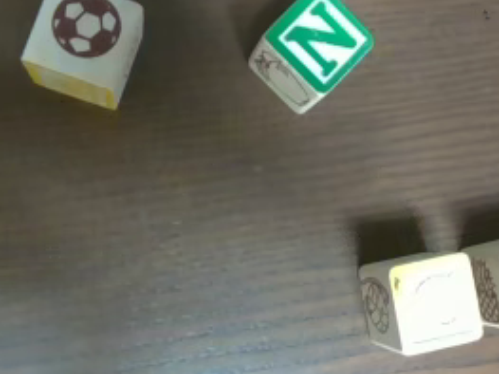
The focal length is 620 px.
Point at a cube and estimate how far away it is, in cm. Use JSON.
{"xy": [315, 42], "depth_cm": 20.7}
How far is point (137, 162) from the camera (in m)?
0.223
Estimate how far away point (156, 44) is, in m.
0.228
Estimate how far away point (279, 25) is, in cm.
20.5
